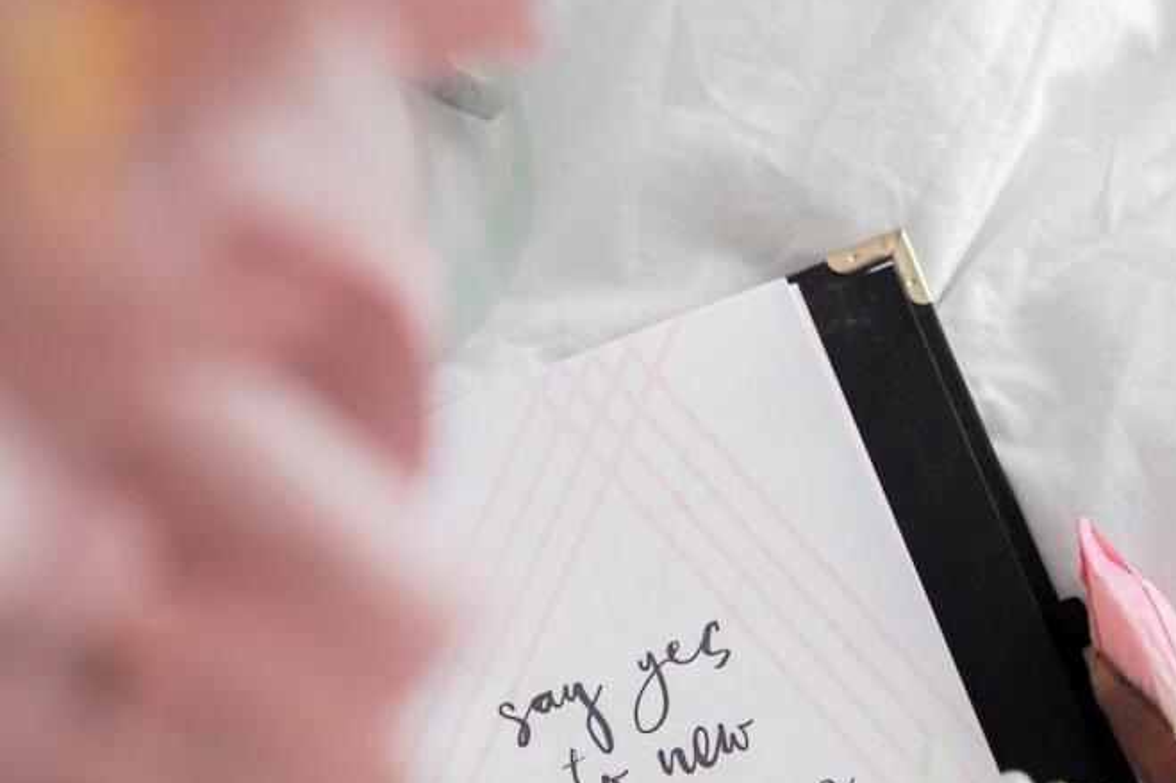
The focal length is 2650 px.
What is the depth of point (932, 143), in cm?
58.0
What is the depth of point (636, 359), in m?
0.562
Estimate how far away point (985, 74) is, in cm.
58.1
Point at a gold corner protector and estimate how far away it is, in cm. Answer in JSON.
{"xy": [887, 252], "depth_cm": 56.7}
